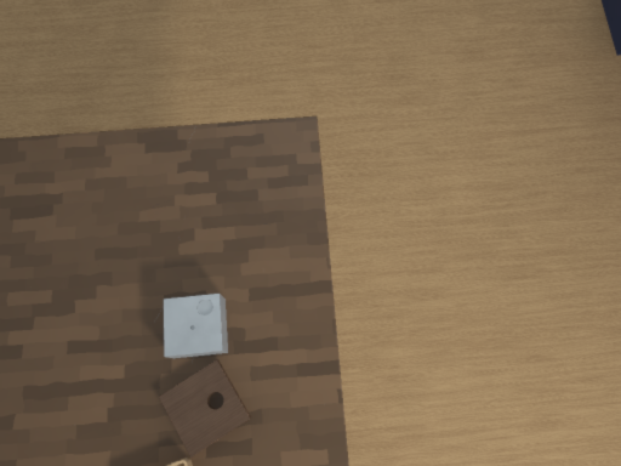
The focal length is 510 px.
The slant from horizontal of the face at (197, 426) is 0 deg.
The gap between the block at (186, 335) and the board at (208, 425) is 0.4 inches.
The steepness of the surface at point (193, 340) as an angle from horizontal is 0 deg.
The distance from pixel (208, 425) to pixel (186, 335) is 5.4 inches.
